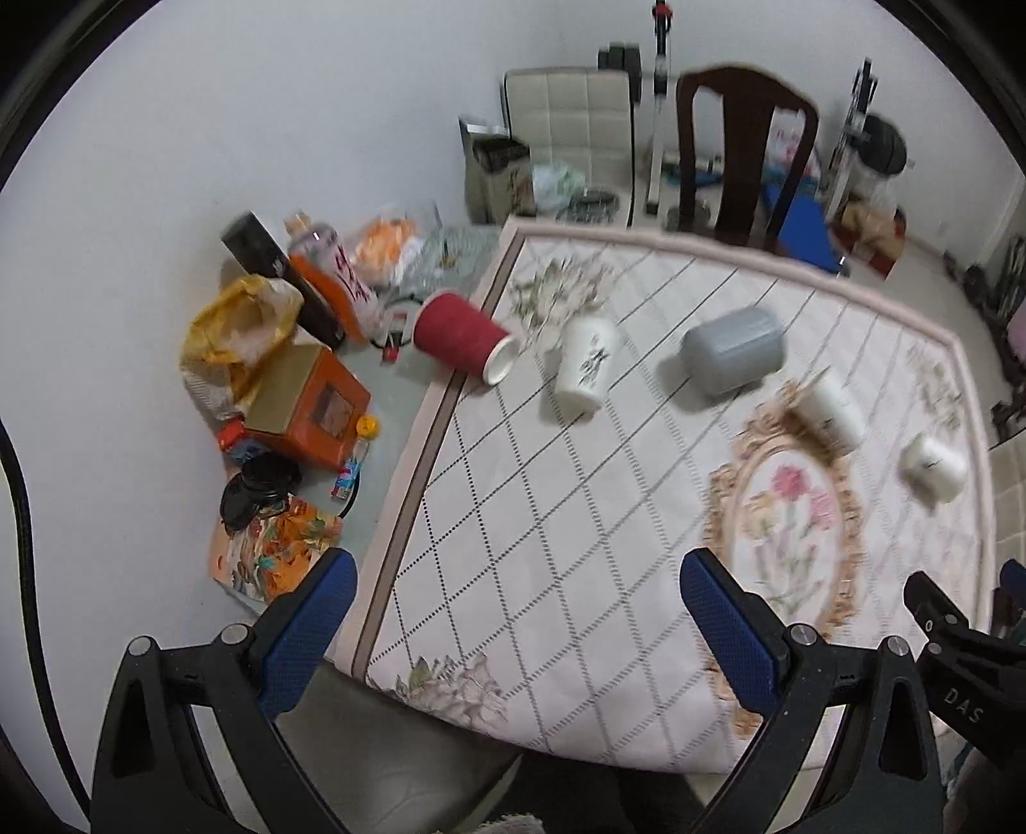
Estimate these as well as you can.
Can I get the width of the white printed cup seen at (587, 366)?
55mm
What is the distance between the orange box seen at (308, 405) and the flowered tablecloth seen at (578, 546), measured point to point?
321mm
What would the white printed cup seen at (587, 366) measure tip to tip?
106mm
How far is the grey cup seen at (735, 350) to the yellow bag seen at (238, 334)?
564mm
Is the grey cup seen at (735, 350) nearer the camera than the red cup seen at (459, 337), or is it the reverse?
The grey cup
